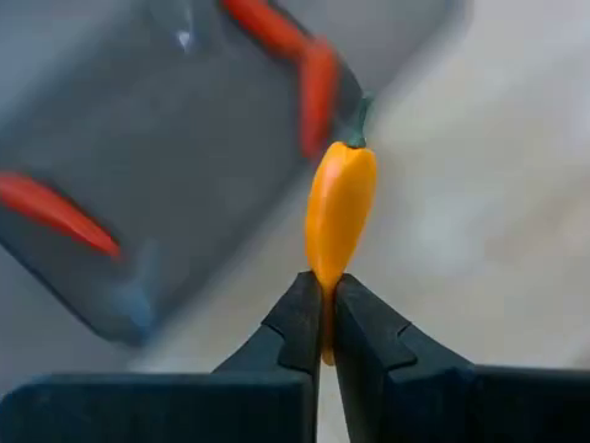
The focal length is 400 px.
Quick one: depth of the small orange toy pepper at 337,213? Report lengths in meters. Number only.
Answer:
0.099
Quick one: depth of the point at 203,302? Report lengths in meters. Number only.
Answer:
0.183
Quick one: depth of the point at 471,71? Report lengths in meters. Number only.
Answer:
0.209
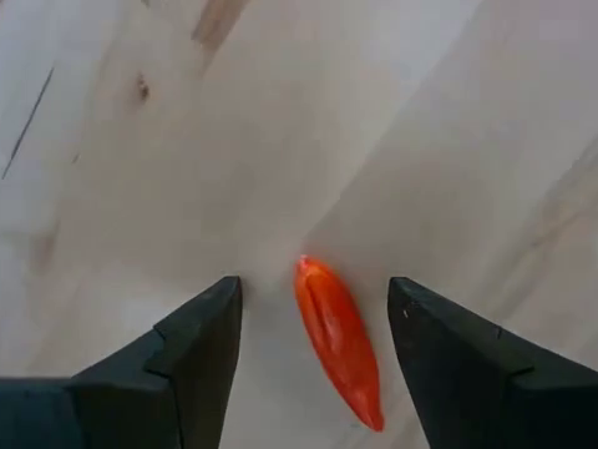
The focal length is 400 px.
Quick one: depth of the small red pepper at 336,337? Report lengths in meters. Number only.
Answer:
0.105
Quick one: depth of the point at 257,331? Report lengths in meters. Number only.
Answer:
0.111
Quick one: depth of the point at 479,65? Report lengths in meters. Number only.
Answer:
0.097
